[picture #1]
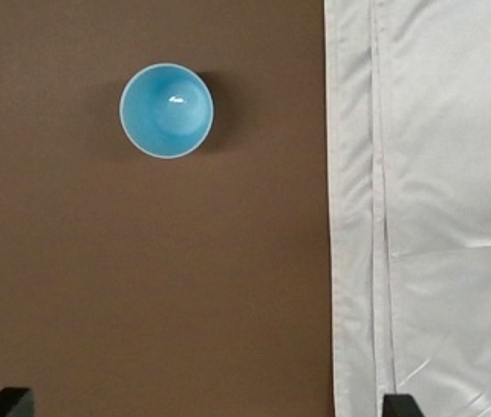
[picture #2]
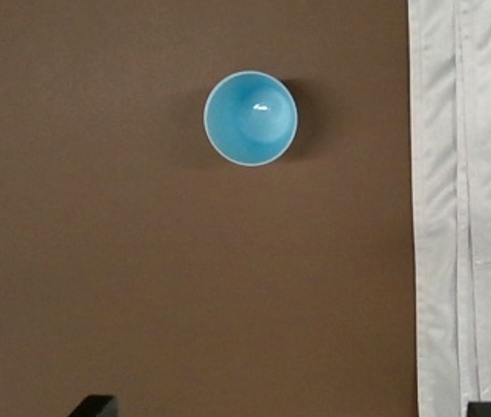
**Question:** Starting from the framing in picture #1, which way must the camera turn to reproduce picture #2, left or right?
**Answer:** Left

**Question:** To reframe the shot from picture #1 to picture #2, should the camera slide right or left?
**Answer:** Left

